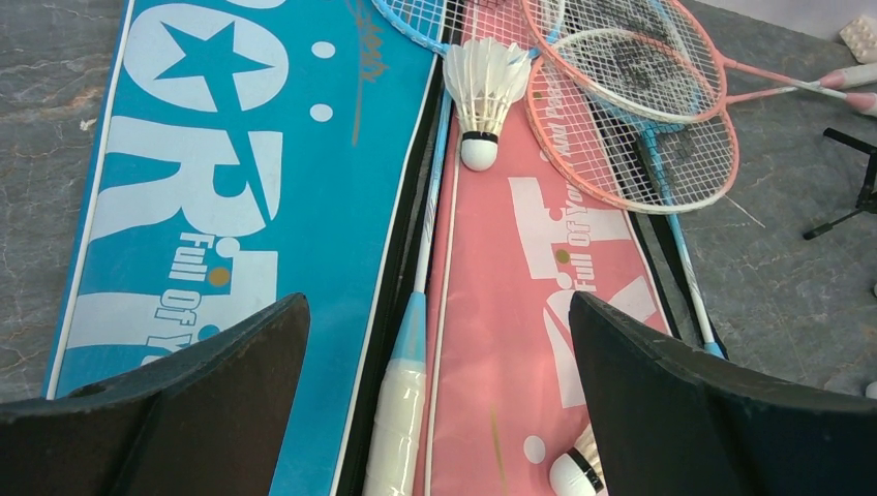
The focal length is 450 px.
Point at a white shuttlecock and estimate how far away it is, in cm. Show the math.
Position in the image: (485, 64)
Endpoints: (463, 161), (494, 38)
Size in the image = √((494 - 463)² + (161 - 38)²) = 127 px
Real size ≈ 8.5 cm
Depth = focal length · real size / size in the image = 450 · 8.5 / 127 = 30.1 cm
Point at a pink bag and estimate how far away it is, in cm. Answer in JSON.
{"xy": [534, 243], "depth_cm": 32.9}
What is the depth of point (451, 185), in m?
0.327
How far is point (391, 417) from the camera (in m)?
0.242
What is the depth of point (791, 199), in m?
0.467
